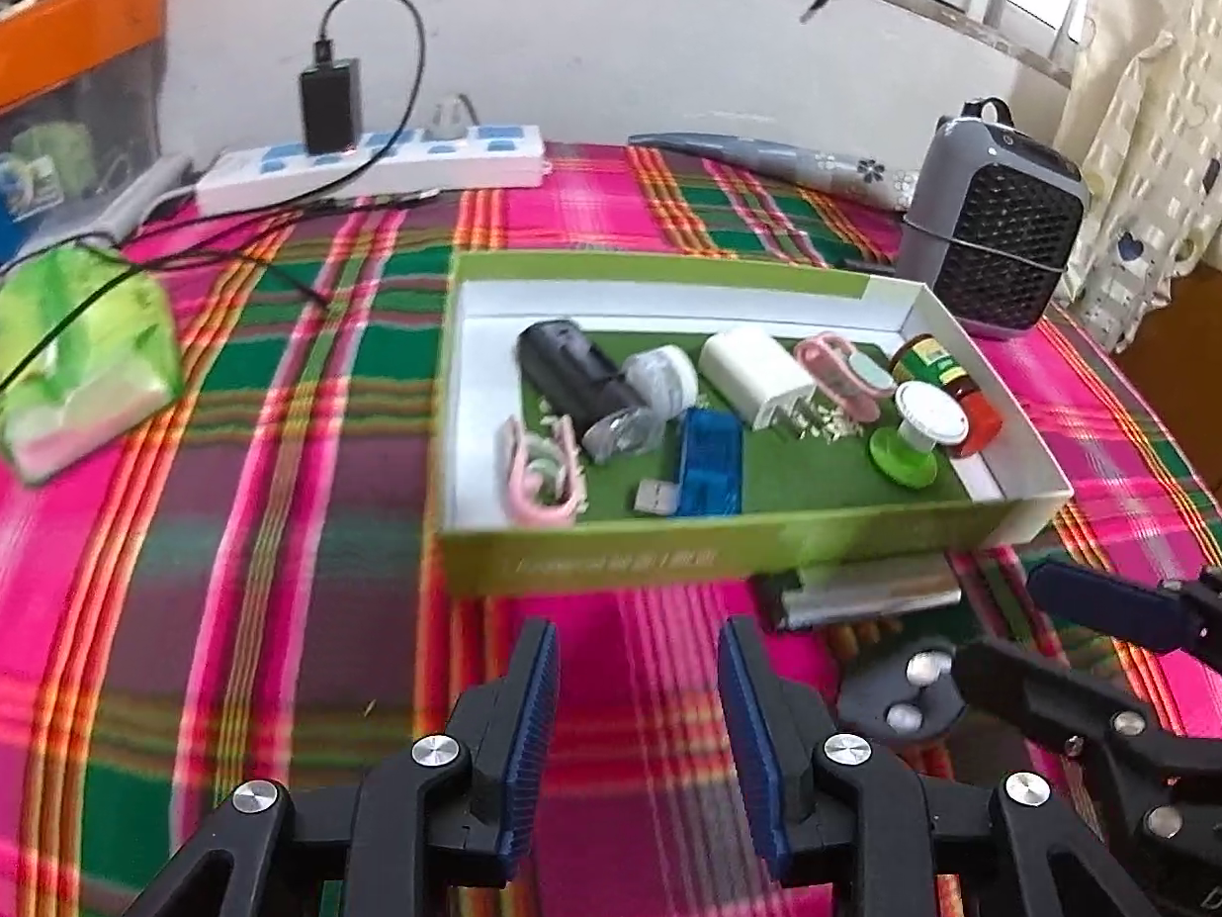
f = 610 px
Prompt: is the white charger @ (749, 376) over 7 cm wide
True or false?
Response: false

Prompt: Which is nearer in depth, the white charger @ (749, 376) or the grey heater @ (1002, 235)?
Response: the white charger

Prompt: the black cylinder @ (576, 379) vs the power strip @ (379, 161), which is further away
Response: the power strip

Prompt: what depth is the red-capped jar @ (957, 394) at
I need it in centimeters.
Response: 23.9 cm

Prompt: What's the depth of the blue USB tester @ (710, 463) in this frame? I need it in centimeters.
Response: 20.8 cm

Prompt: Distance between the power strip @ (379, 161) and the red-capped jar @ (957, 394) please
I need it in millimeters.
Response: 369 mm

